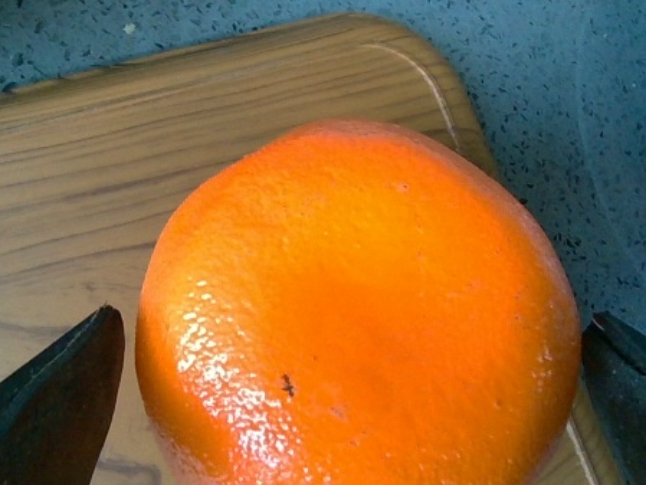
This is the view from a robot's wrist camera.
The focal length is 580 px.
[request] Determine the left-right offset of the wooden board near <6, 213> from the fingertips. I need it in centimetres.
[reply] left by 7.5 centimetres
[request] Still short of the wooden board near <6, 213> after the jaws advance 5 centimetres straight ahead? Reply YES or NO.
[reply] NO
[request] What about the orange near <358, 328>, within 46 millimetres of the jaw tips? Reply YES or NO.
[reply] YES
